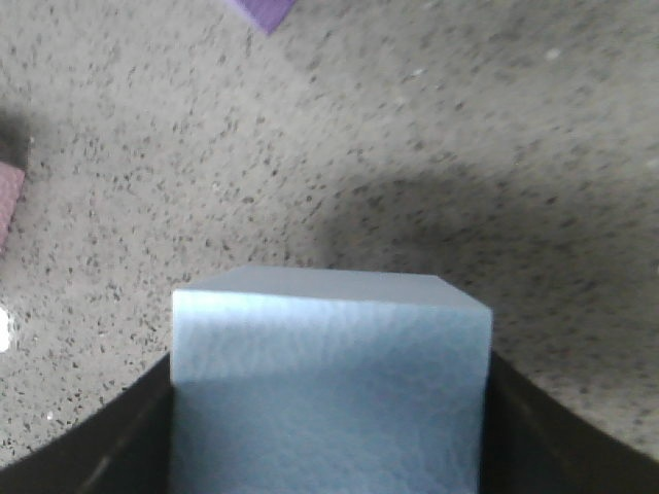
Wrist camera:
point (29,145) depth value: 21 cm.
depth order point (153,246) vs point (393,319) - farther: Point (153,246).
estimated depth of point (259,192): 20 cm.
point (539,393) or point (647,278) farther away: Point (647,278).
